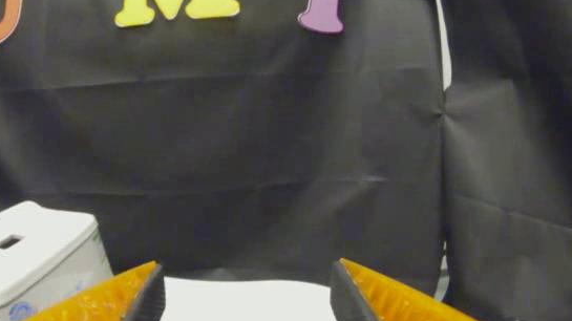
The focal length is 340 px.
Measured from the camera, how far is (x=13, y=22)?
31.63 inches

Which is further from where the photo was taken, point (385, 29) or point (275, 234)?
point (275, 234)

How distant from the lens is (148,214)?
41.94 inches

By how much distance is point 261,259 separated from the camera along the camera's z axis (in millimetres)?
1181

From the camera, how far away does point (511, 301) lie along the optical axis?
725 mm

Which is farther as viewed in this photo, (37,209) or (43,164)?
(43,164)

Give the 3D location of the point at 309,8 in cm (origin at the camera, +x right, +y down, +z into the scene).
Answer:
(8.2, -54.2, 96.3)

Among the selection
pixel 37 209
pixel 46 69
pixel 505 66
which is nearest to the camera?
pixel 37 209

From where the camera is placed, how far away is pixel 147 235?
1084 mm

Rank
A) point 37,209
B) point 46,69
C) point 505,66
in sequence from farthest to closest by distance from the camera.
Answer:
point 46,69
point 505,66
point 37,209

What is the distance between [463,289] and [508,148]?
58.5 centimetres

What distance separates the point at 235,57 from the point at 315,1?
1.086 feet

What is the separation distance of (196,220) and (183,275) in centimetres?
27.0

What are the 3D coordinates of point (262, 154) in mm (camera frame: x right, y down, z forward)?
(-73, -21, 1081)

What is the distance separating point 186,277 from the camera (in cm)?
114.9

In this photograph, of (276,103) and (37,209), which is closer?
(37,209)

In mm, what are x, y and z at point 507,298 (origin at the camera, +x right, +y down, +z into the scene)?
(660, 476, 747)

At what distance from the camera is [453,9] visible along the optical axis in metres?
0.817

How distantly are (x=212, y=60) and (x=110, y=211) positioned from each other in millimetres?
676

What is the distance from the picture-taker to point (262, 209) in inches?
44.58

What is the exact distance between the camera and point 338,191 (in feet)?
3.773

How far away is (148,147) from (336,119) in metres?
0.613

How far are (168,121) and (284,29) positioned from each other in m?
0.490
